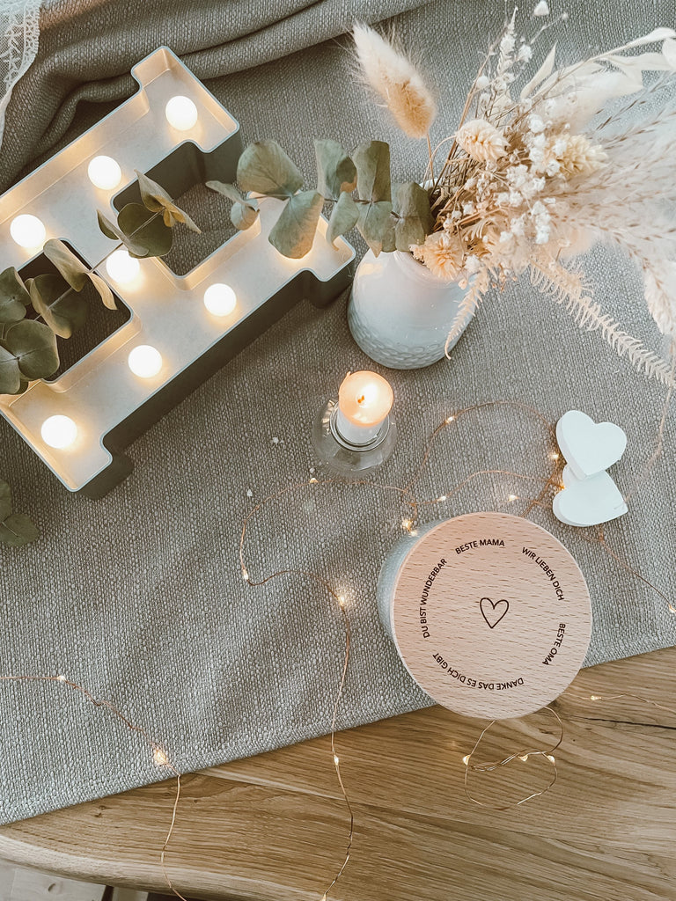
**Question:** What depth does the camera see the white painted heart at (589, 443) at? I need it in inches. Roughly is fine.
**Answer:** 23 in

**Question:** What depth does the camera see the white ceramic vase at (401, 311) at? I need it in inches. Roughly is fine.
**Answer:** 20 in

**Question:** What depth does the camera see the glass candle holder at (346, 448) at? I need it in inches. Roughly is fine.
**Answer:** 22 in

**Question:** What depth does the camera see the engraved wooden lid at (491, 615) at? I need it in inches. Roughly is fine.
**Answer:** 19 in

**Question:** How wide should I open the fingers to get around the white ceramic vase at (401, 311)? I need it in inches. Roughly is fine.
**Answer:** 3 in

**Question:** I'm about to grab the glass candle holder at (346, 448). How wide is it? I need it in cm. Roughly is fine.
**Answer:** 5 cm

